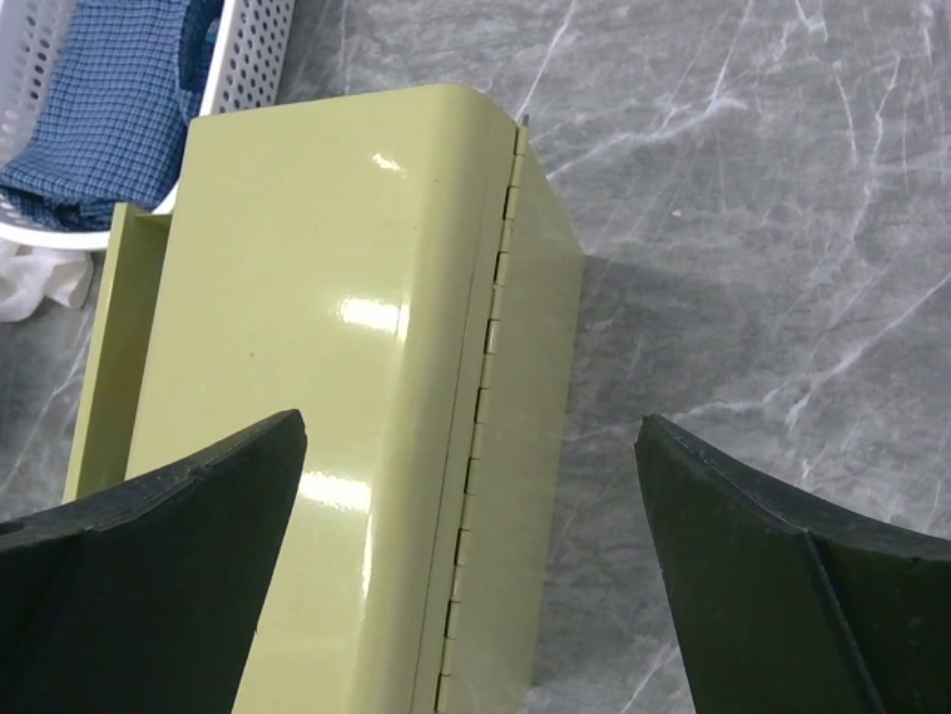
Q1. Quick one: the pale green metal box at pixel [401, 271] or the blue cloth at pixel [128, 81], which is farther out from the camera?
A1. It would be the blue cloth.

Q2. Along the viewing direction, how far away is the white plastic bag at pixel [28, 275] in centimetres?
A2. Looks like 51cm.

